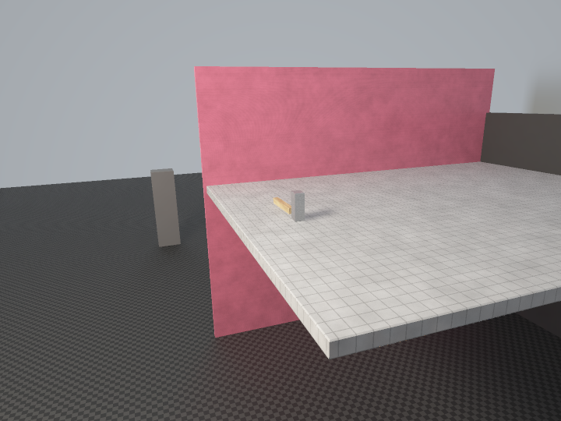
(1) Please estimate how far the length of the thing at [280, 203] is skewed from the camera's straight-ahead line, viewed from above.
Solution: approx. 20 degrees
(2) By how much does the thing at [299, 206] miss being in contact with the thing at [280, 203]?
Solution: approx. 36 millimeters
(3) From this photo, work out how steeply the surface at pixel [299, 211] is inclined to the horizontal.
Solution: approx. 90 degrees
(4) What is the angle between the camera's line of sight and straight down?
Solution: approx. 74 degrees
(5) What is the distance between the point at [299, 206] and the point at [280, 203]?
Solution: approx. 145 millimeters
